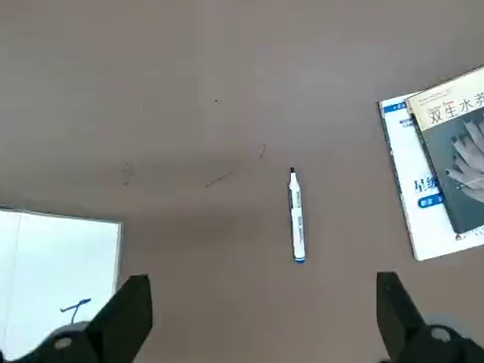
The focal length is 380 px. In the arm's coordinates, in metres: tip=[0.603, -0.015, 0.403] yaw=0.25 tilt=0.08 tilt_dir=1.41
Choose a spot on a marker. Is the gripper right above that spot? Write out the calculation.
Marker: pixel (294, 188)
Going straight down, the gripper lands at: (274, 168)
Gap right in the picture ≈ 0.029 m
Gap up in the picture ≈ -0.028 m
Picture right, in the arm's axes = (cos(yaw), sin(yaw)) = (cos(0.25), sin(0.25)) = (0.969, 0.247)
Picture up, in the arm's axes = (-sin(yaw), cos(yaw)) = (-0.247, 0.969)
Move = gap right × picture right + gap up × picture up = 0.029 × (0.969, 0.247) + (-0.028) × (-0.247, 0.969) = (0.035, -0.020) m
New position = tip + move = (0.603, -0.015) + (0.035, -0.020) = (0.638, -0.035) m
Length of the move = √(0.035² + (-0.020)²) = 0.040 m
Lined up (within 0.02 m)? 0.040 ≥ 0.02, so no
